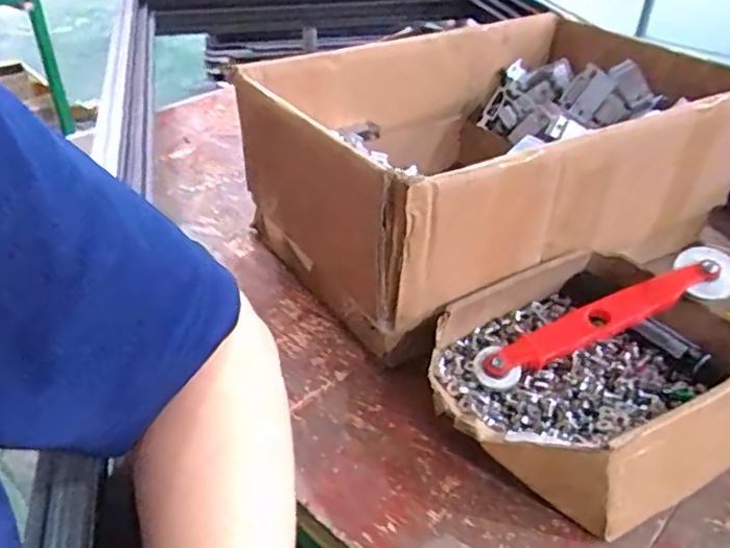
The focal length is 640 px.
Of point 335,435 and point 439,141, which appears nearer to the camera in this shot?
point 335,435

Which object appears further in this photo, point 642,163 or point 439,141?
point 439,141

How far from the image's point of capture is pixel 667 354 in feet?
1.522

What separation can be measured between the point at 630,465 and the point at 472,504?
0.095 meters

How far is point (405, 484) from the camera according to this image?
1.333 feet

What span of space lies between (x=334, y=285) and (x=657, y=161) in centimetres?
26.2

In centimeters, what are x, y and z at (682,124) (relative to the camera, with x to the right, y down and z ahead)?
(23.1, -10.8, 48.3)

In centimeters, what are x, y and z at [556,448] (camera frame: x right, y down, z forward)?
(10.7, 9.8, 36.2)

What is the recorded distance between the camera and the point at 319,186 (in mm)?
465

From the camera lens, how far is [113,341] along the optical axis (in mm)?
240

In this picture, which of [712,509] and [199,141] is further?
[199,141]

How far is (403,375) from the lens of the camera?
477 mm

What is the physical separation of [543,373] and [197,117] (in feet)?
1.988

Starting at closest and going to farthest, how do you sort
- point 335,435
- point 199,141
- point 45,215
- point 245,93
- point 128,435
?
1. point 45,215
2. point 128,435
3. point 335,435
4. point 245,93
5. point 199,141

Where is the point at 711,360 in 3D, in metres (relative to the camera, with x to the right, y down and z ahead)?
(0.235, 0.059, 0.445)

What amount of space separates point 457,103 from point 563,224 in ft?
0.762

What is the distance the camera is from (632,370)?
458mm

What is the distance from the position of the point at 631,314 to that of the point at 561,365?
6.0cm

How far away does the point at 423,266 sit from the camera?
0.443 m

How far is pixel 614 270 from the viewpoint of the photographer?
19.94 inches

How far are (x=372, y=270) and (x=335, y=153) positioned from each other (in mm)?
82

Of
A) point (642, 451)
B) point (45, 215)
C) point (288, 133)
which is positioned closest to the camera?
point (45, 215)

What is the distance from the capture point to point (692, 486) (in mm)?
400
